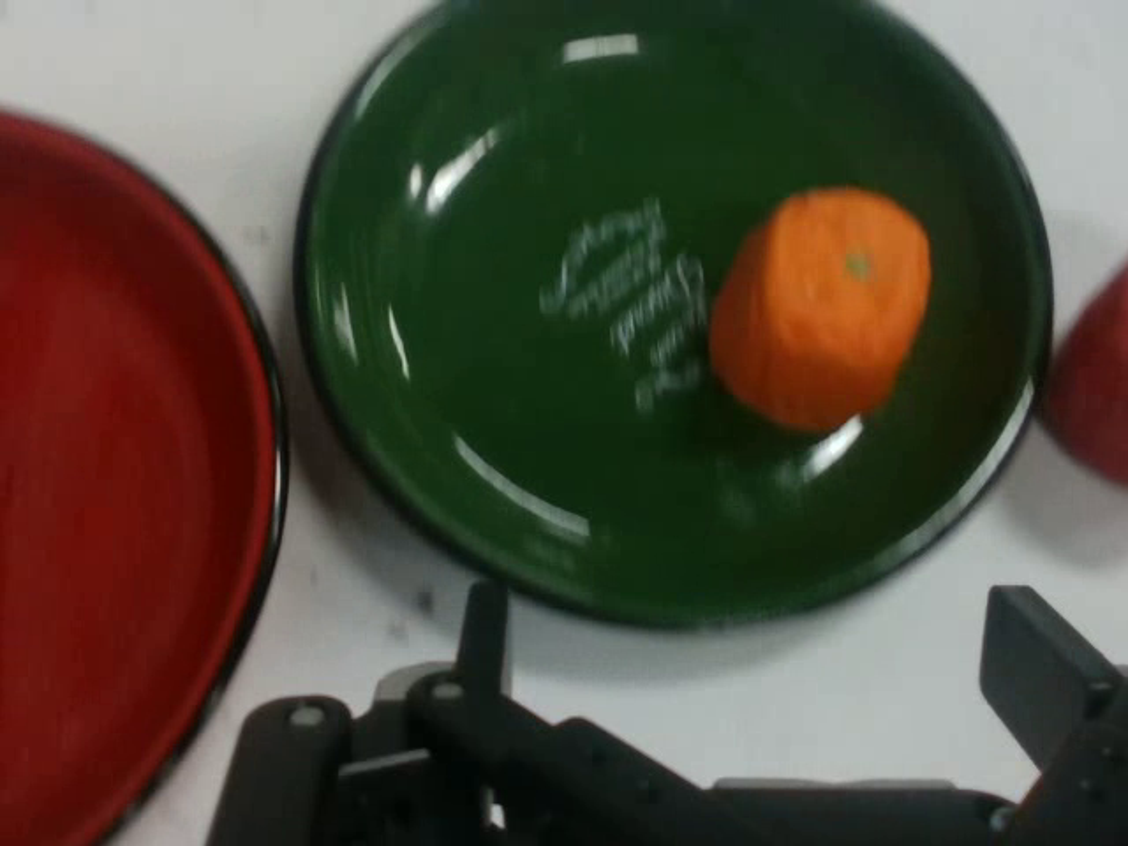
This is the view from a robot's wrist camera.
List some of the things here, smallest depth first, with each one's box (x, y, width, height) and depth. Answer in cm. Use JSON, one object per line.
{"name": "orange toy carrot piece", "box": [710, 189, 221, 243], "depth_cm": 28.5}
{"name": "red plate", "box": [0, 115, 286, 731], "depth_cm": 31.8}
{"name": "green plate", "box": [296, 0, 756, 626], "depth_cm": 34.5}

